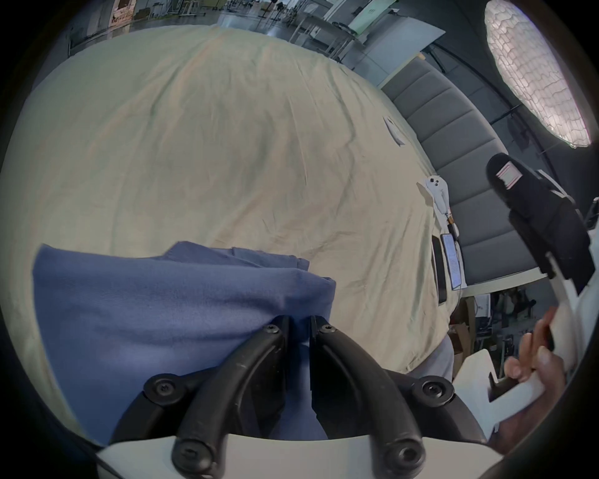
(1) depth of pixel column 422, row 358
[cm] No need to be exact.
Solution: 22 cm
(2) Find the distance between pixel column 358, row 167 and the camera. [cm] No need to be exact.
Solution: 27 cm
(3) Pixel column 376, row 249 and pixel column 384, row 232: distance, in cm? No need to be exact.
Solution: 4 cm
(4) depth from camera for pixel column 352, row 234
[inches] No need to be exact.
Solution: 8 in
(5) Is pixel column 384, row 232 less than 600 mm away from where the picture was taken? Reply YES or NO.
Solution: YES
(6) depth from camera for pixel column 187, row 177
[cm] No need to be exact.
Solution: 14 cm
